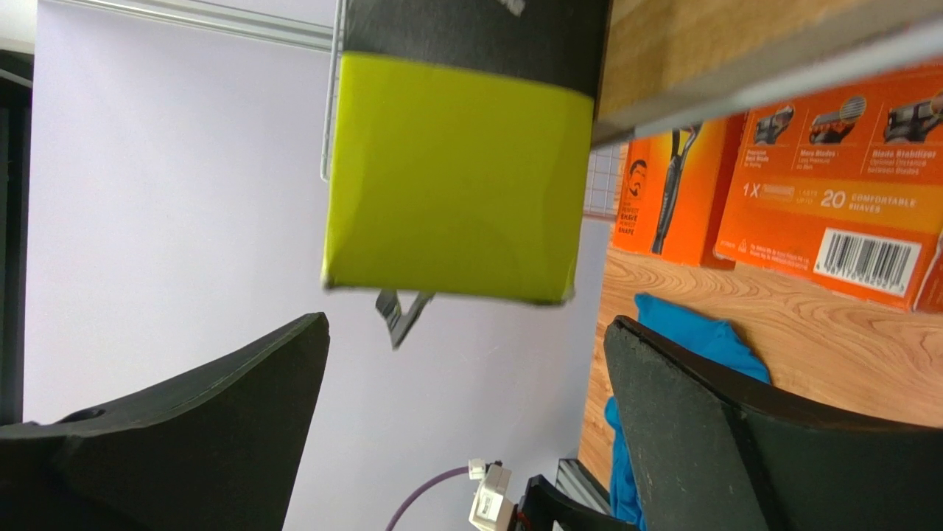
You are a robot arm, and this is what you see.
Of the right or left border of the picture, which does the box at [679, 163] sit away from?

Left.

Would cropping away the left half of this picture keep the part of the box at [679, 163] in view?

Yes.

